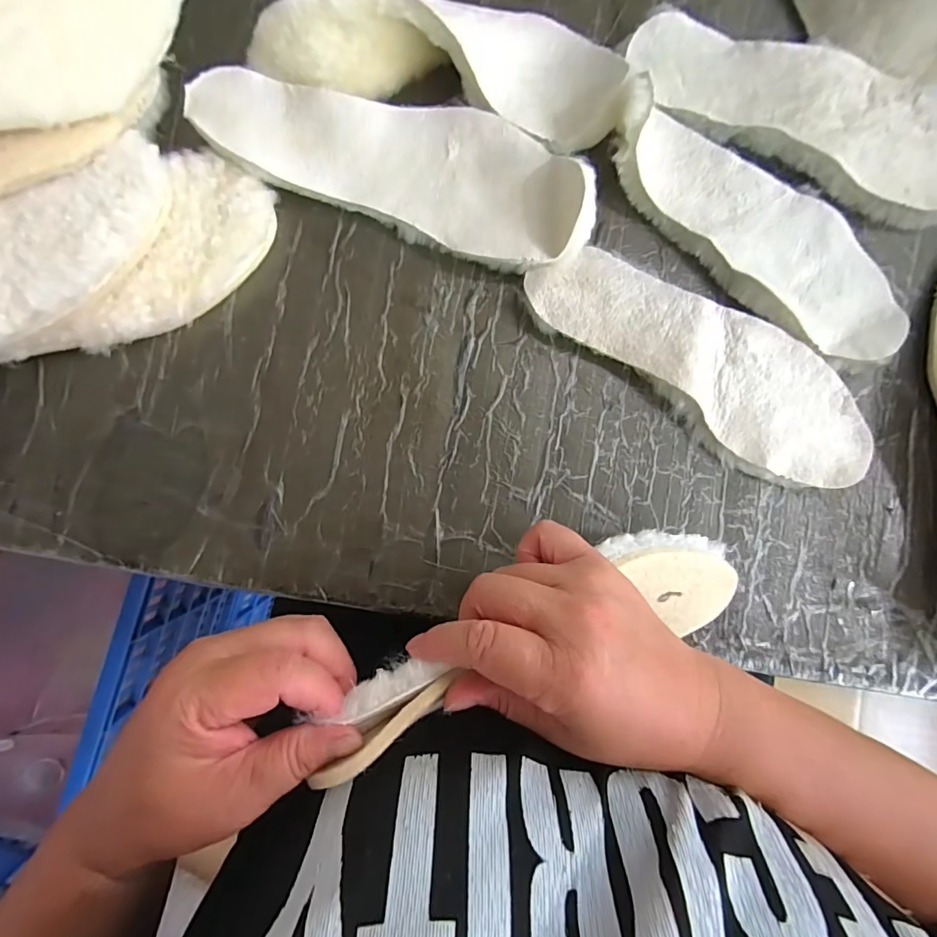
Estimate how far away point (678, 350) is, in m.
0.336
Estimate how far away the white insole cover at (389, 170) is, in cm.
32.1
